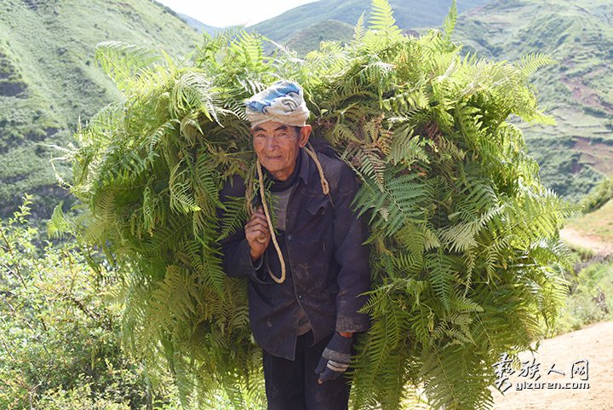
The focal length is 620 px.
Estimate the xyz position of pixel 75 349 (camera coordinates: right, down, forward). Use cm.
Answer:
(-215, 135, 572)

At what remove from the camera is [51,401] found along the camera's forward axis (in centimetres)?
507

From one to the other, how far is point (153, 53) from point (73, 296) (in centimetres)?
369

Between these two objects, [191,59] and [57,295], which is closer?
[191,59]

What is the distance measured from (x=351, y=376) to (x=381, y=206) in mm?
860

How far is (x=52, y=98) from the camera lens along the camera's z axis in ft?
133

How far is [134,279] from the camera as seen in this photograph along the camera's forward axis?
120 inches

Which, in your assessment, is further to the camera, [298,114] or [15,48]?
[15,48]

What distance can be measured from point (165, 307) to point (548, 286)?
1.73m

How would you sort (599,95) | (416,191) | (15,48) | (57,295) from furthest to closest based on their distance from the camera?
1. (599,95)
2. (15,48)
3. (57,295)
4. (416,191)

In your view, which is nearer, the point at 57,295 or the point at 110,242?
the point at 110,242

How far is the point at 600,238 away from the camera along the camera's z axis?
23.5 meters

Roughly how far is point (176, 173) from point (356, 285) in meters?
0.92

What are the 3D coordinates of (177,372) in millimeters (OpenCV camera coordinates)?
(-651, 842, 3104)

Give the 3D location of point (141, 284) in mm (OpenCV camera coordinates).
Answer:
(-808, 388, 3018)

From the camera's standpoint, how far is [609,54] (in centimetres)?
7531

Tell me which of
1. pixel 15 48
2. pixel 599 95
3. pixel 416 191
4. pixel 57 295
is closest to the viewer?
pixel 416 191

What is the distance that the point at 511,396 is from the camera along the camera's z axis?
6230 mm

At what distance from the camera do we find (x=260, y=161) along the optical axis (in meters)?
2.71

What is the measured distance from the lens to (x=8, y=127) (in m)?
36.8

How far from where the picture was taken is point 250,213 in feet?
9.11

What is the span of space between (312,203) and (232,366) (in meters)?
1.05

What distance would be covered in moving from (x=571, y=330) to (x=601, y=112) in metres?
64.5
